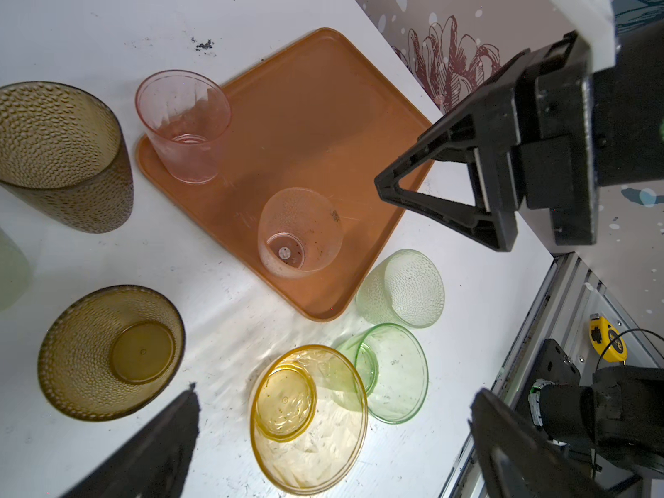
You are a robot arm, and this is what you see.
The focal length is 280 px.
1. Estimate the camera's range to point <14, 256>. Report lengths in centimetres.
20.0
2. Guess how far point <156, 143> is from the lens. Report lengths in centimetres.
23.2
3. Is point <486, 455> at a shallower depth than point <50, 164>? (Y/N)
Y
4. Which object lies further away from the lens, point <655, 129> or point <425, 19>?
point <425, 19>
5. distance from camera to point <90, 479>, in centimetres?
6.2
